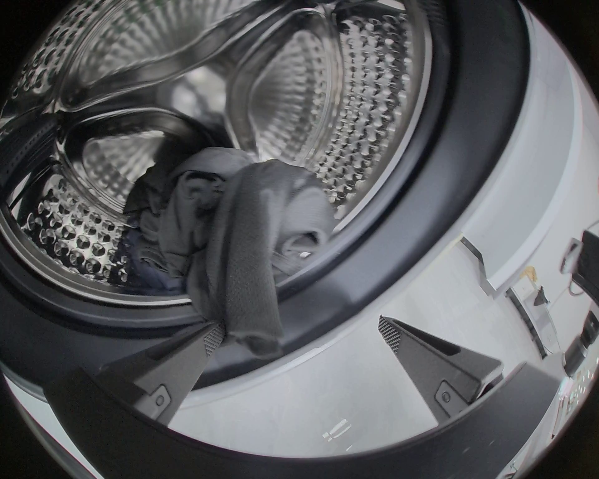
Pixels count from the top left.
The depth of point (358, 218) exceeds that of point (388, 297) by 3.9 cm.
The depth of point (230, 138) exceeds that of point (179, 208) by 9.3 cm.
The distance of point (179, 208) from point (290, 341) is about 15.1 cm.
The image puts point (290, 341) at a depth of 11.9 cm.
Measured in 3D, the distance from point (230, 138) to point (358, 218) is 22.6 cm.
The estimated distance from point (388, 297) to point (401, 252) is 4.0 cm.
The distance between the lens and point (401, 252) is 12.4 cm.
